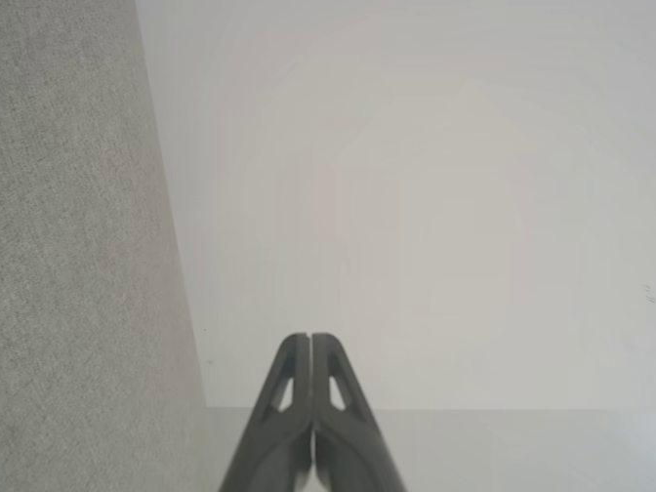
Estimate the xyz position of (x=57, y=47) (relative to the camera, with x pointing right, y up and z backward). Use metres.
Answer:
(-0.136, 0.100, -0.240)

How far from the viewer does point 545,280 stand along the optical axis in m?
0.637

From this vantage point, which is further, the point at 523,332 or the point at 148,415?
the point at 523,332

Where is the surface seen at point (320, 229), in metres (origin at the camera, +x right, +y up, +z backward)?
(-0.010, 0.022, -0.662)

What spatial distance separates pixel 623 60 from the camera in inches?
20.42

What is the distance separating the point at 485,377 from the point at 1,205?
67.2 cm

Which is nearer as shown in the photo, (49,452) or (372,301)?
(49,452)

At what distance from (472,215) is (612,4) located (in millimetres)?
265

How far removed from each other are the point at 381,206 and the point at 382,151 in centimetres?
7.2

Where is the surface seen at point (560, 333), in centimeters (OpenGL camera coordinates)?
(32.3, -12.1, -66.7)

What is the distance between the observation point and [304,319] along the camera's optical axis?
0.722m

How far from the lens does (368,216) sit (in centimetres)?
64.4

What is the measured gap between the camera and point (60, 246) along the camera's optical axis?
0.767ft

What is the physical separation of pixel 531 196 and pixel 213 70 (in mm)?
414

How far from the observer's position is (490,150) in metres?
0.586

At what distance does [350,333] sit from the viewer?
2.360 feet

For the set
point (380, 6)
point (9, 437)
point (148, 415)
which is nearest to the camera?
point (9, 437)

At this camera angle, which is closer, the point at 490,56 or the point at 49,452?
the point at 49,452

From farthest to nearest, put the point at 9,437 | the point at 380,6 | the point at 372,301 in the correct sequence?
1. the point at 372,301
2. the point at 380,6
3. the point at 9,437

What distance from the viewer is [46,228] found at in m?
0.223

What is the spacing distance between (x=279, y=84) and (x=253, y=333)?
372 mm

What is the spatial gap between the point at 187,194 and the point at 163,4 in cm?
22.7

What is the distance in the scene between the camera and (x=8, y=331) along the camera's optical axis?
7.70 inches
